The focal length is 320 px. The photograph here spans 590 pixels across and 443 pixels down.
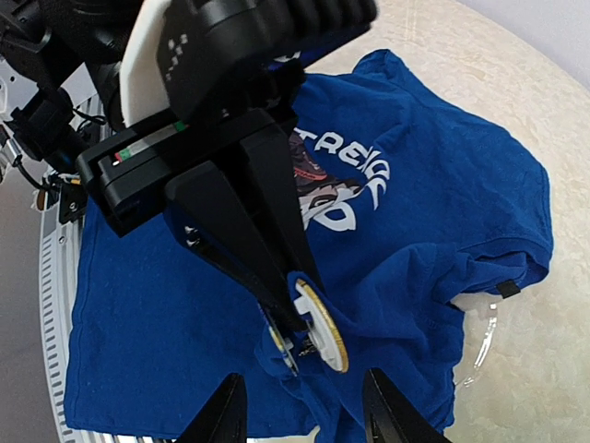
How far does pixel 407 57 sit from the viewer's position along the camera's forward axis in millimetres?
396

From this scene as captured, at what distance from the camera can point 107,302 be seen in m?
0.272

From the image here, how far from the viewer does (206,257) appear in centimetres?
14.3

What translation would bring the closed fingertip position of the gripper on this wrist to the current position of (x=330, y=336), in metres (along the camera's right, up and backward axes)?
(0.011, 0.012, -0.012)

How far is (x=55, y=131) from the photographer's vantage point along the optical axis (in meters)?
0.301

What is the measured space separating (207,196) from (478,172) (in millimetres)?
268

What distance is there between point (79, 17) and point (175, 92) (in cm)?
10.1

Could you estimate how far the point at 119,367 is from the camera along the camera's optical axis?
23.8 centimetres

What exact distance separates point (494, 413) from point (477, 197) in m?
0.190

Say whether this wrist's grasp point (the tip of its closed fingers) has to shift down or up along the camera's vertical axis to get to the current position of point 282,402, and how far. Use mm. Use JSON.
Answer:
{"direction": "down", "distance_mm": 86}

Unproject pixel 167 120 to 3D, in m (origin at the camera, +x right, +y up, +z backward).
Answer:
(-0.047, 0.036, -0.103)

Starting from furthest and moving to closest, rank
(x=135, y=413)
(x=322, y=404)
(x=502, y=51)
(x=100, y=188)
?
(x=502, y=51), (x=135, y=413), (x=322, y=404), (x=100, y=188)

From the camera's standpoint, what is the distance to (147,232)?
307mm

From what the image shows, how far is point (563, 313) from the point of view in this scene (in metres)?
0.203

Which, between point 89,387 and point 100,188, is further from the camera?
point 89,387

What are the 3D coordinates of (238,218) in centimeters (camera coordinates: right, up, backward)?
(-2.0, 0.1, -10.8)

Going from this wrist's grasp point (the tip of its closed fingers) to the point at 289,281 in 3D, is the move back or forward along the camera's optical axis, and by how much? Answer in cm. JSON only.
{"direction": "forward", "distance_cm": 2.3}

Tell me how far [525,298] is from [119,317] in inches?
14.78

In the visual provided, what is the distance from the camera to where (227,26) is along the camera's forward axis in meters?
0.039

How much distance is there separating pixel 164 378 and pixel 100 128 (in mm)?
399

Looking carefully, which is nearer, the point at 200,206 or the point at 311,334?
the point at 200,206

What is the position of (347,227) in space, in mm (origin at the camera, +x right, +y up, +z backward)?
(41, -5, -253)

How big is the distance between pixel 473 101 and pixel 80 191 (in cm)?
52.7

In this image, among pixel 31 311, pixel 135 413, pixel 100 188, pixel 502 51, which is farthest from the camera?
pixel 502 51

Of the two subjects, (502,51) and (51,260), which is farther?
(502,51)

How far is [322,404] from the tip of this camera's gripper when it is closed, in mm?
113

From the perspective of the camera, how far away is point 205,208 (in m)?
0.103
